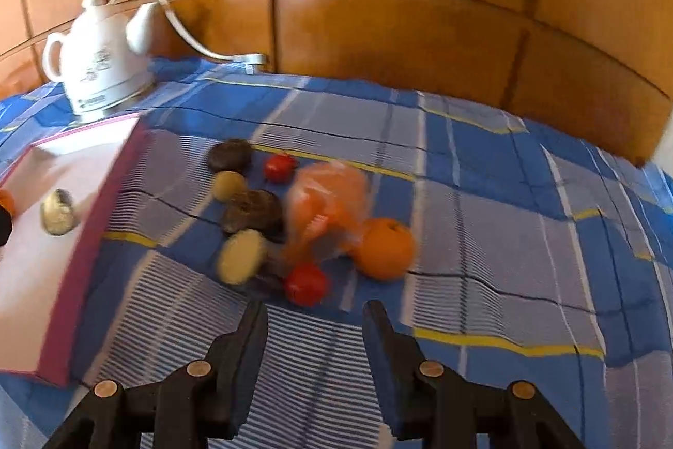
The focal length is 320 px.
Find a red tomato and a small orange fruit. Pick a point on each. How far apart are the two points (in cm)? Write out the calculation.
Red tomato: at (305, 285), depth ≈ 18.3 cm
Small orange fruit: at (385, 253), depth ≈ 19.1 cm
Difference across the image ≈ 5.2 cm
Depth difference = 19.1 − 18.3 = 0.8 cm
Straight-line distance = √(difference across the image² + depth difference²) = √(5.2² + 0.8²) = 5.3 cm
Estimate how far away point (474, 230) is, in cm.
24.1
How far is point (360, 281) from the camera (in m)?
0.21
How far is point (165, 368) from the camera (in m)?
0.15
